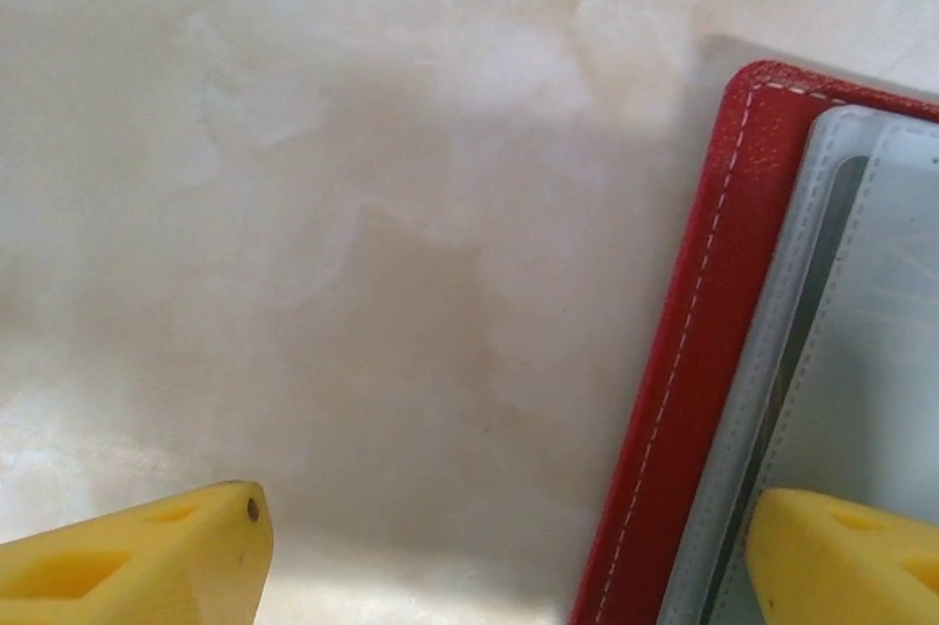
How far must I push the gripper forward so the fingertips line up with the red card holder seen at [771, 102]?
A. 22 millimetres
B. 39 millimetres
A.
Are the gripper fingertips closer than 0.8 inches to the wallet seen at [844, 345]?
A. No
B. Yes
A.
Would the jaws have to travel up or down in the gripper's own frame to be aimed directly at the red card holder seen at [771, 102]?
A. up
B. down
A.
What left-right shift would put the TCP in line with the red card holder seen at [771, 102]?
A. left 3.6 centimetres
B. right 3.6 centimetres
B.
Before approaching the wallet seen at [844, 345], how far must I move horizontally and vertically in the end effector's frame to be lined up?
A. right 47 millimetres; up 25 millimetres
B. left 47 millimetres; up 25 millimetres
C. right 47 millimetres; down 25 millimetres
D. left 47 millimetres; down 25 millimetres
A.
